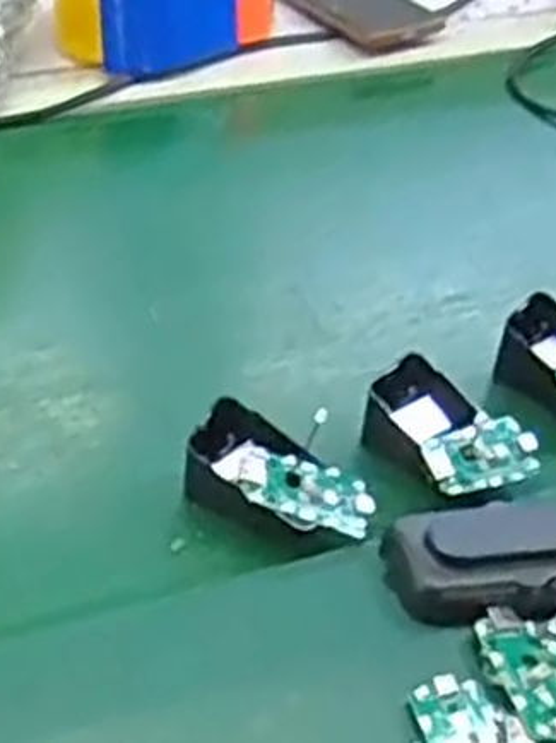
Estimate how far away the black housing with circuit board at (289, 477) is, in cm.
57.0
